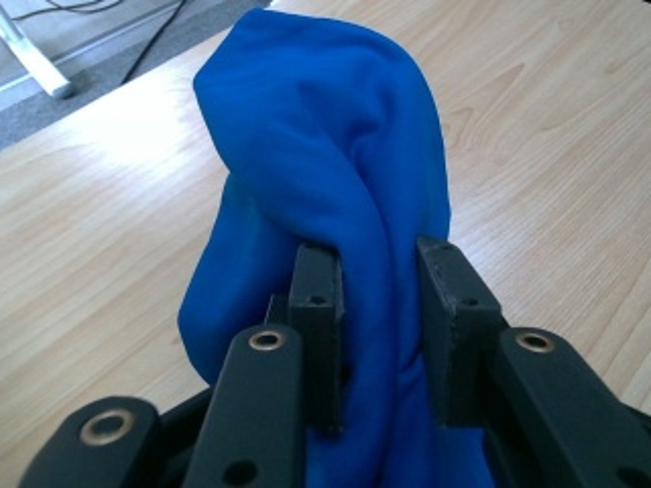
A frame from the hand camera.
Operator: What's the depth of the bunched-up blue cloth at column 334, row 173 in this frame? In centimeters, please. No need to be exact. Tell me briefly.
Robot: The bunched-up blue cloth at column 334, row 173 sits about 10 cm away.
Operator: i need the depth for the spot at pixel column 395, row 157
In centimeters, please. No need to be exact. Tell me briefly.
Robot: Looks like 11 cm.
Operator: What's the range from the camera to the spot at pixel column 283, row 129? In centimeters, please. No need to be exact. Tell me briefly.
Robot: Approximately 10 cm.
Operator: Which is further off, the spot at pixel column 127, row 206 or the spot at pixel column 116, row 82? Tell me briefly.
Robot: My answer is the spot at pixel column 116, row 82.
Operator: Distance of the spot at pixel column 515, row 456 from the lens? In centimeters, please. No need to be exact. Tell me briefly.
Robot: About 6 cm from the camera.
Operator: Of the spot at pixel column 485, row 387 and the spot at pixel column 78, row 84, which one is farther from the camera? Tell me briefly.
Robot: My answer is the spot at pixel column 78, row 84.
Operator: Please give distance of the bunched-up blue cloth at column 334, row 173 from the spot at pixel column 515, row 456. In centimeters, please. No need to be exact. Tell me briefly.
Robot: Straight line: 6 cm.
